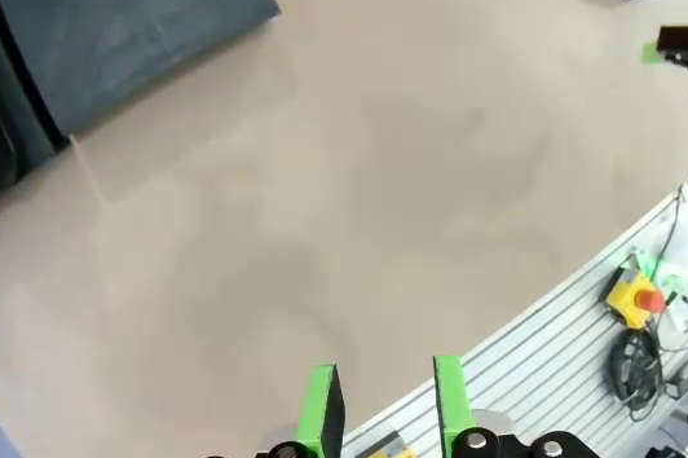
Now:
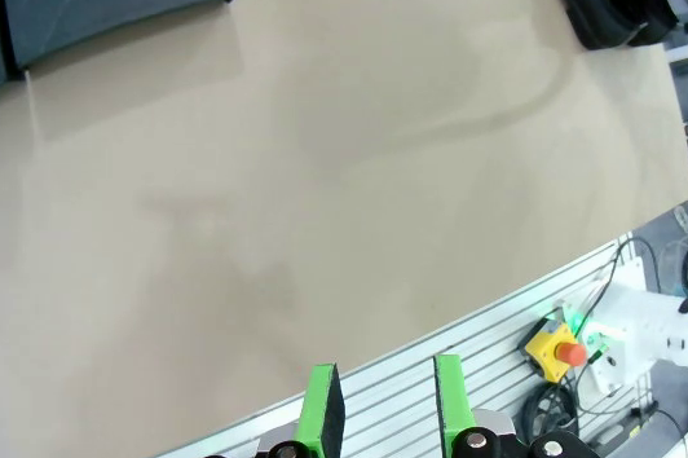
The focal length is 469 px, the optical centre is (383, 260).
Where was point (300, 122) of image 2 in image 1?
[371, 129]
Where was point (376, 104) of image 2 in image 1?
[441, 96]
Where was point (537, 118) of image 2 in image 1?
[593, 79]
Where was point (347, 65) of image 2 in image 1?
[404, 61]
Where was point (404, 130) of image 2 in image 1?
[472, 117]
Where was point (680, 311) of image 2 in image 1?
out of view
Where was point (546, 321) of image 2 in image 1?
[622, 271]
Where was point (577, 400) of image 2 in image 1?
[657, 341]
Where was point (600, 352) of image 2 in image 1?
[675, 293]
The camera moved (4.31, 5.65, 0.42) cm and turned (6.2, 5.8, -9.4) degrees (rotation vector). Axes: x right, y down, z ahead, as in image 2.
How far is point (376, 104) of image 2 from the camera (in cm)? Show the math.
Match in image 1: (441, 96)
Lens distortion: too large to triangulate
Depth ≈ 49.2 cm
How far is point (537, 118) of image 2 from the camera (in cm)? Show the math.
Match in image 1: (593, 79)
Lens distortion: too large to triangulate
Depth ≈ 58.1 cm
